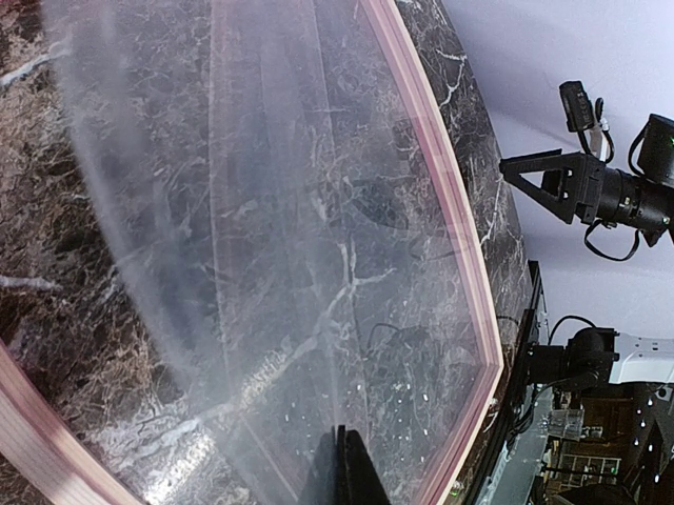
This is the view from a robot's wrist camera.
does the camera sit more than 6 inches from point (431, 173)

yes

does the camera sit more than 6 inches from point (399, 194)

yes

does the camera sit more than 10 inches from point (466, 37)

yes

